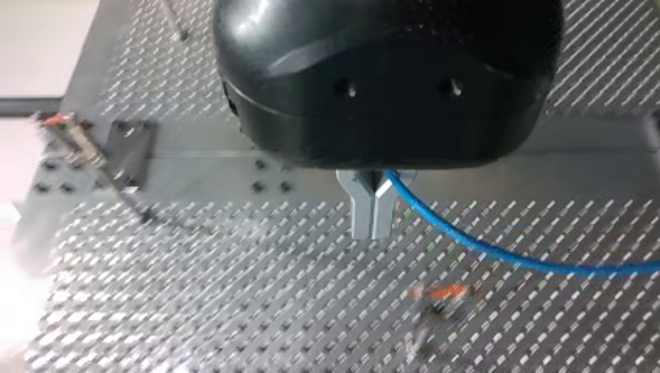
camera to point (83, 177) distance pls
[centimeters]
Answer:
About 53.2cm.
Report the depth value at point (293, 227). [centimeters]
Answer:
About 49.2cm.
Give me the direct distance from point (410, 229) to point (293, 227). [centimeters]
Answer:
About 12.1cm.
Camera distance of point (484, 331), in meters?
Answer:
About 0.430m.
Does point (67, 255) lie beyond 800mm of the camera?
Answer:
No.
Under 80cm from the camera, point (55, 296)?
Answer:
Yes.
